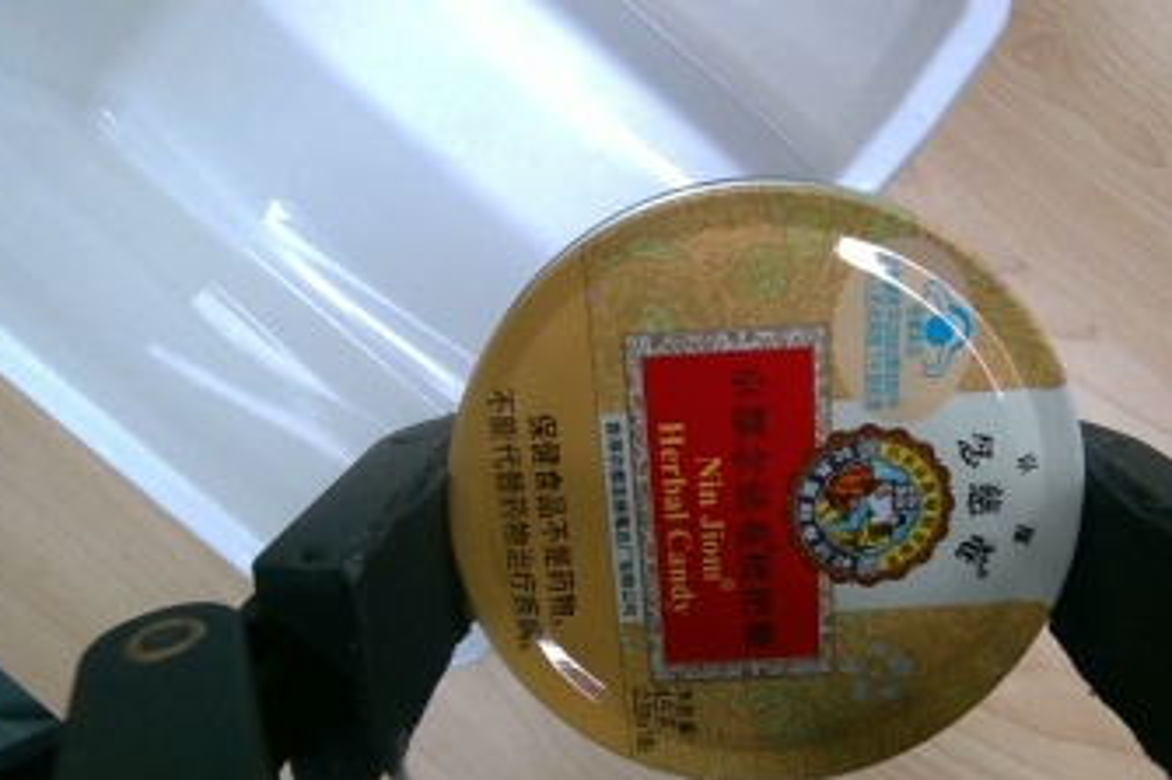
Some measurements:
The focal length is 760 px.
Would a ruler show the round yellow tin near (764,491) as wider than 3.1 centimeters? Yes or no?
yes
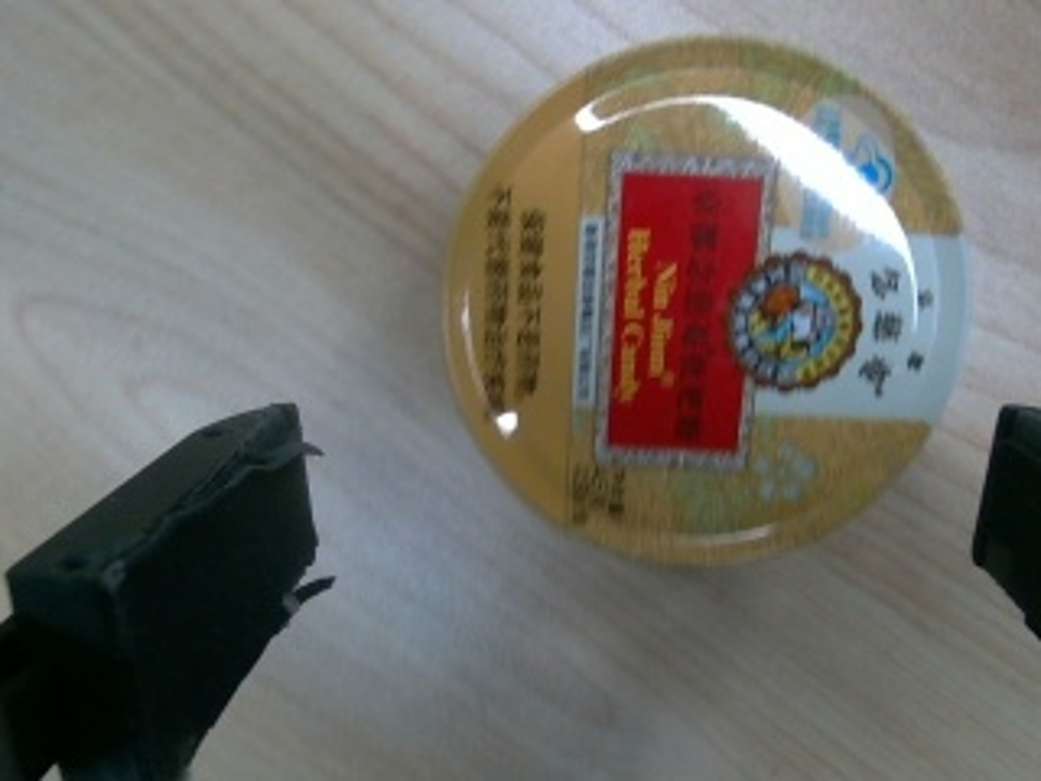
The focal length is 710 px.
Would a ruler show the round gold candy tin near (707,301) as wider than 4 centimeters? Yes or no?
yes
